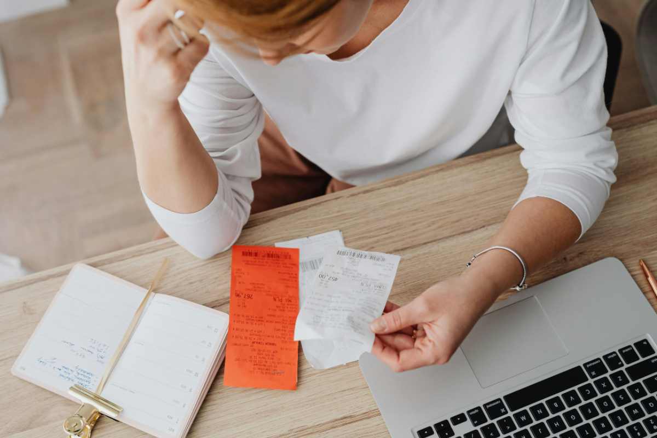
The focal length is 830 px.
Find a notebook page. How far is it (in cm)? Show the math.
Position in the image: (79, 330)
Opposite edges: (38, 384), (119, 279)
Span in pixels = √((119 - 38)² + (384 - 279)²) = 133 px
True span ≈ 15.6 cm
Depth = focal length · true span / span in pixels = 830 · 15.6 / 133 = 97.4 cm
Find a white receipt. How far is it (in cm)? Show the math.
Position in the image: (306, 277)
Opposite edges: (309, 236), (329, 366)
Span in pixels = √((329 - 309)² + (366 - 236)²) = 132 px
True span ≈ 15.9 cm
Depth = focal length · true span / span in pixels = 830 · 15.9 / 132 = 100.0 cm
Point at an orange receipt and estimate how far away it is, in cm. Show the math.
Position in the image: (263, 318)
Opposite edges: (260, 387), (265, 246)
Span in pixels = √((265 - 260)² + (387 - 246)²) = 141 px
True span ≈ 16.6 cm
Depth = focal length · true span / span in pixels = 830 · 16.6 / 141 = 97.7 cm
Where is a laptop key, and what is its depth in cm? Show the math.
Position in the image: (545, 388)
Opposite edges: (506, 404), (585, 372)
Span in pixels = √((585 - 506)² + (404 - 372)²) = 85 px
True span ≈ 9.4 cm
Depth = focal length · true span / span in pixels = 830 · 9.4 / 85 = 91.8 cm
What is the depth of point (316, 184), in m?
1.32
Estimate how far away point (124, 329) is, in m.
0.97
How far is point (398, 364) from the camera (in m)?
0.91
